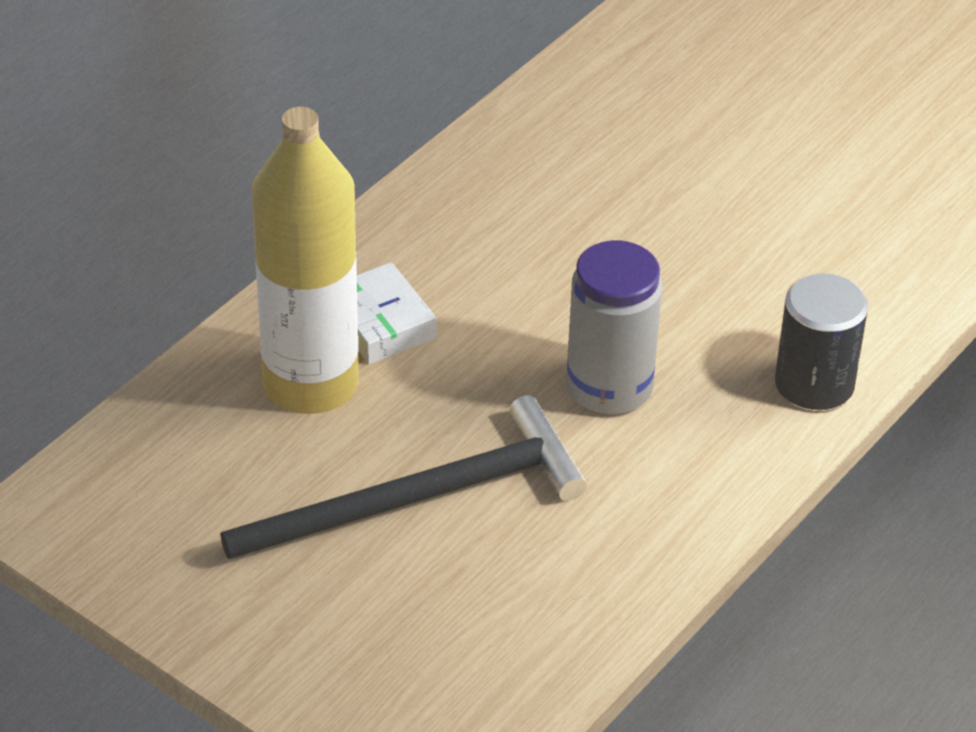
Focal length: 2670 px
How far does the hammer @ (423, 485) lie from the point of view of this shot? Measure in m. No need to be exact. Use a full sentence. From where the picture was taken, the hammer @ (423, 485) is about 2.3 m away.
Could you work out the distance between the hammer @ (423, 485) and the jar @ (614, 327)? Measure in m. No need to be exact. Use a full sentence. The real-world distance between the hammer @ (423, 485) and the jar @ (614, 327) is approximately 0.2 m.
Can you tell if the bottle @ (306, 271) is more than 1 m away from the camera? yes
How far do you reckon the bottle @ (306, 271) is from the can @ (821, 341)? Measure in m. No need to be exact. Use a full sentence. In the real scene, the bottle @ (306, 271) and the can @ (821, 341) are separated by 0.5 m, point to point.
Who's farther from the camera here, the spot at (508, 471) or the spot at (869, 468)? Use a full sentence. Measured from the camera, the farther of the spot at (508, 471) and the spot at (869, 468) is the spot at (869, 468).
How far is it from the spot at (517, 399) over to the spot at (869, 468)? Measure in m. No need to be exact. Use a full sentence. The straight-line distance between the spot at (517, 399) and the spot at (869, 468) is 1.1 m.
